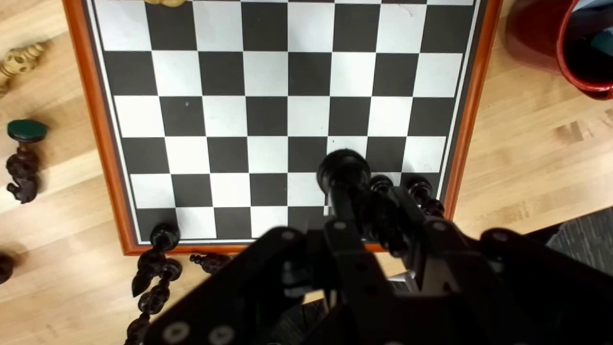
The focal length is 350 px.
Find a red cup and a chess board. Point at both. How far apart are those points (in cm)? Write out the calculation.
Red cup: at (534, 36), depth ≈ 29.1 cm
Chess board: at (268, 116), depth ≈ 33.5 cm
Offset across the image ≈ 23.2 cm
Depth offset = 33.5 − 29.1 = 4.4 cm
Straight-line distance = √(offset across the image² + depth offset²) = √(23.2² + 4.4²) = 23.6 cm
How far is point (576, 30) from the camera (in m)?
0.286
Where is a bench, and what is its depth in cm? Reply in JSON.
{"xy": [517, 172], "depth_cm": 39.3}
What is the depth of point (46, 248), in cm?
41.1
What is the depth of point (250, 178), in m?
0.362
